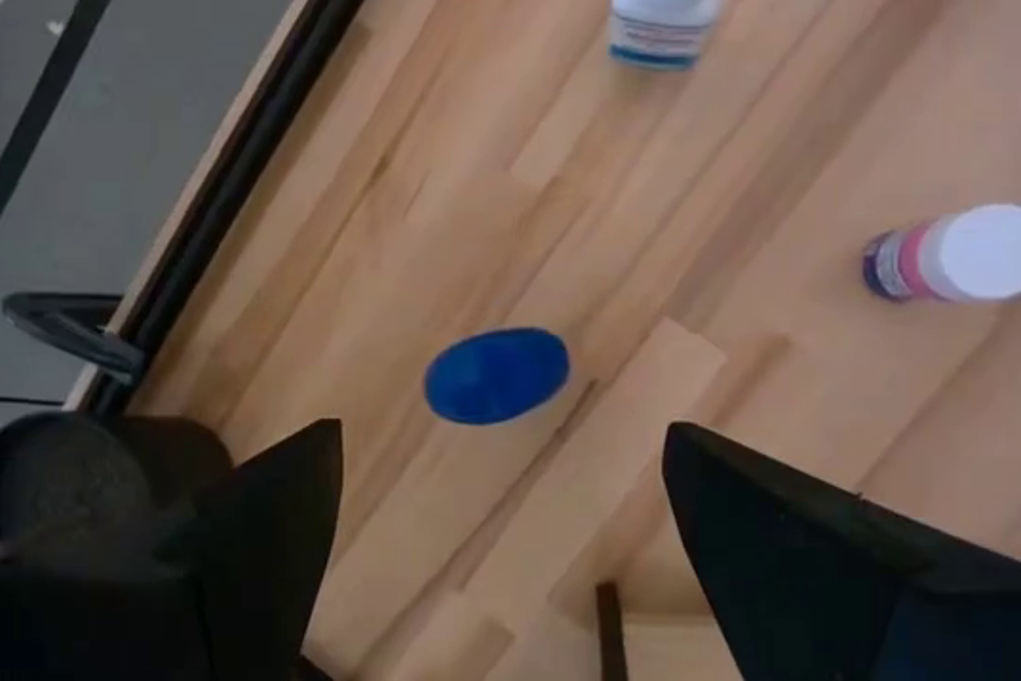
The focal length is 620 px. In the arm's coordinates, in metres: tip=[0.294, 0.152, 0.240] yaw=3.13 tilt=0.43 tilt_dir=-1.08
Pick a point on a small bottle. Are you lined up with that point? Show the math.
Small bottle: pixel (972, 257)
Going straight down, the gripper lands at: (571, 391)
Offset right in the picture ≈ 0.162 m
Offset up in the picture ≈ 0.058 m
Picture right, in the arm's axes = (cos(yaw), sin(yaw)) = (cos(3.13), sin(3.13)) = (-1.000, 0.012)
Picture up, in the arm's axes = (-sin(yaw), cos(yaw)) = (-0.012, -1.000)
Move = offset right × picture right + offset up × picture up = 0.162 × (-1.000, 0.012) + 0.058 × (-0.012, -1.000) = (-0.163, -0.056) m
Goal = tip + move = (0.294, 0.152) + (-0.163, -0.056) = (0.131, 0.096) m
Distance to move = √((-0.163)² + (-0.056)²) = 0.172 m
Lined up (within 0.02 m)? 0.172 ≥ 0.02, so no
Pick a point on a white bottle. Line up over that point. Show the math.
White bottle: pixel (654, 44)
Going straight down, the gripper lands at: (571, 391)
Offset right in the picture ≈ 0.045 m
Offset up in the picture ≈ 0.176 m
Picture right, in the arm's axes = (cos(yaw), sin(yaw)) = (cos(3.13), sin(3.13)) = (-1.000, 0.012)
Picture up, in the arm's axes = (-sin(yaw), cos(yaw)) = (-0.012, -1.000)
Move = offset right × picture right + offset up × picture up = 0.045 × (-1.000, 0.012) + 0.176 × (-0.012, -1.000) = (-0.047, -0.175) m
Goal = tip + move = (0.294, 0.152) + (-0.047, -0.175) = (0.247, -0.023) m
Distance to move = √((-0.047)² + (-0.175)²) = 0.181 m
Already lined up (within 0.02 m)? 0.181 ≥ 0.02, so no
